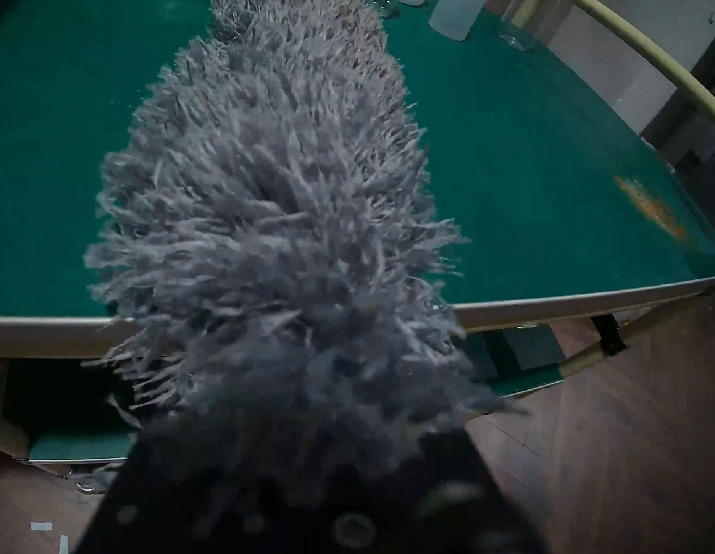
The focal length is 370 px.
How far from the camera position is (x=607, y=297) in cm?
23.5

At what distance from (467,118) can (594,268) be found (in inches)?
5.98

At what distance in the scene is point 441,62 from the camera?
1.174 ft

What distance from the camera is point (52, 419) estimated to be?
0.315m

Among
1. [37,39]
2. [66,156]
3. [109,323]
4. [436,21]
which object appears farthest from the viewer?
[436,21]

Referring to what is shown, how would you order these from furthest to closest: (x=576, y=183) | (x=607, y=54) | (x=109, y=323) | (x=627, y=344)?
(x=607, y=54), (x=627, y=344), (x=576, y=183), (x=109, y=323)

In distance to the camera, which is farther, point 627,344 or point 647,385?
point 647,385

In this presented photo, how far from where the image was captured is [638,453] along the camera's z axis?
1245 millimetres

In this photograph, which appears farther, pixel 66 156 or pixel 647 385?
pixel 647 385

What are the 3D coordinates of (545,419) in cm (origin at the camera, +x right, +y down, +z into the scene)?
(58.9, 44.7, 117.1)

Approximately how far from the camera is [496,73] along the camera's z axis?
1.334ft

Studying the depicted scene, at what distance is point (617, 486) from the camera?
1.131m

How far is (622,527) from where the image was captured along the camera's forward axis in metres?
1.047

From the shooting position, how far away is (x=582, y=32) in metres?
1.658

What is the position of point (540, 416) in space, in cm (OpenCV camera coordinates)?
(57.4, 43.8, 117.2)

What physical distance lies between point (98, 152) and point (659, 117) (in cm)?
396.2

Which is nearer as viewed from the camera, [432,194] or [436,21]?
[432,194]

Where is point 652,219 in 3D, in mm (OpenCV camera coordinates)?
(287, -51, 340)

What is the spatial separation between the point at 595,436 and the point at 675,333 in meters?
1.056

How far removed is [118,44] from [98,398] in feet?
1.100

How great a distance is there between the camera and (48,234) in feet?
0.378

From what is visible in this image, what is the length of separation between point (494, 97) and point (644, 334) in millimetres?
419

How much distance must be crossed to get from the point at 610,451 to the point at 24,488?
162.5 cm
